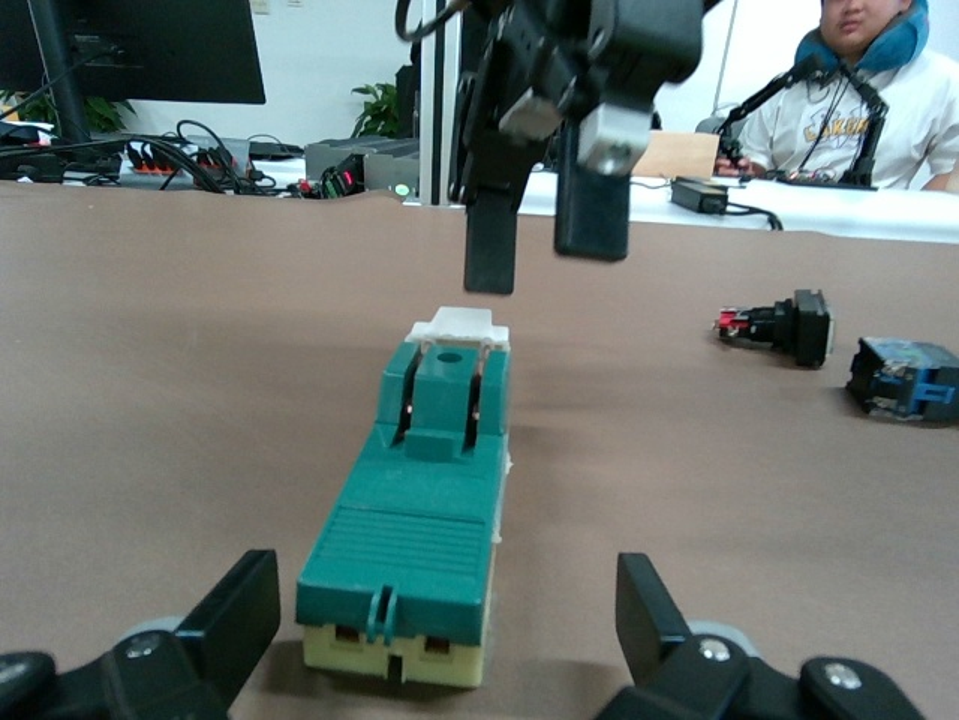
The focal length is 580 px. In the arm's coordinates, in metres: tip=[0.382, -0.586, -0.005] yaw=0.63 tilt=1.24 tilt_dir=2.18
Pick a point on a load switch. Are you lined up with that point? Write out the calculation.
Load switch: at (411, 525)
Spot straight below the gripper: (447, 586)
Error right in the picture ≈ -0.009 m
Error up in the picture ≈ -0.006 m (as if seen from straight overhead; perspective puts the point's pixel above the landing spot)
Picture right, in the arm's axes = (cos(yaw), sin(yaw)) = (cos(0.63), sin(0.63)) = (0.808, 0.589)
Picture up, in the arm's axes = (-sin(yaw), cos(yaw)) = (-0.589, 0.808)
Move = error right × picture right + error up × picture up = -0.009 × (0.808, 0.589) + (-0.006) × (-0.589, 0.808) = (-0.004, -0.010) m
Goal = tip + move = (0.382, -0.586) + (-0.004, -0.010) = (0.378, -0.596) m
Distance to move = √((-0.004)² + (-0.010)²) = 0.011 m
Lined up (within 0.02 m)? 0.011 < 0.02, so yes
